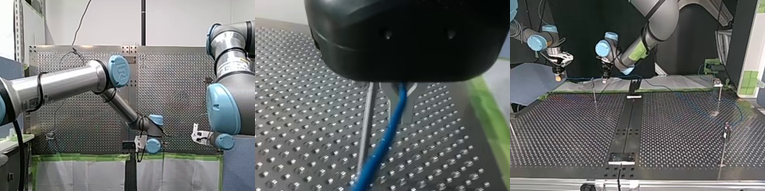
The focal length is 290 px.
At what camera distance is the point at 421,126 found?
373mm

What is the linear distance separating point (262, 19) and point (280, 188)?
506mm

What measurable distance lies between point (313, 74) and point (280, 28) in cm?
22.3

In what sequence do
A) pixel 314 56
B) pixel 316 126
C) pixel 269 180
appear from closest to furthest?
pixel 269 180 < pixel 316 126 < pixel 314 56

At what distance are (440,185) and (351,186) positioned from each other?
0.089 m

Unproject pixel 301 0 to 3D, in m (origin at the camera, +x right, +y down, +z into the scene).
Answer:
(-0.295, -0.347, 1.054)

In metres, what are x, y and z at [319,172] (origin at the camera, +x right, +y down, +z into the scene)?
(-0.061, 0.075, 0.276)

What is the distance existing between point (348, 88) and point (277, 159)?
17.5cm

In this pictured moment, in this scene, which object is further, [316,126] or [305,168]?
[316,126]

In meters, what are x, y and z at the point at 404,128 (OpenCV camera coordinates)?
(0.028, 0.042, 0.363)

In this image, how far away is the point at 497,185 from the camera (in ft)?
0.981

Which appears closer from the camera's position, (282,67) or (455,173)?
(455,173)

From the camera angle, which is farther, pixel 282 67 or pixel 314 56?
pixel 314 56

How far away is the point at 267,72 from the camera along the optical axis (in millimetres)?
437

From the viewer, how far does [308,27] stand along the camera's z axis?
25.62 inches

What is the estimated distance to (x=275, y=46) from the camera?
1.739 ft

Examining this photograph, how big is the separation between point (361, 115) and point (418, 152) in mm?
92

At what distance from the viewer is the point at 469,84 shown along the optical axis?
517 mm

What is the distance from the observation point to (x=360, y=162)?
0.266 metres

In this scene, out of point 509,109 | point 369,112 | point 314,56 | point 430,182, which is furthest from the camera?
point 314,56

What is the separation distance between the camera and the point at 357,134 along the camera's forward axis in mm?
341

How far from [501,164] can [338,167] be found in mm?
187

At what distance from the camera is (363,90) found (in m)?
0.433
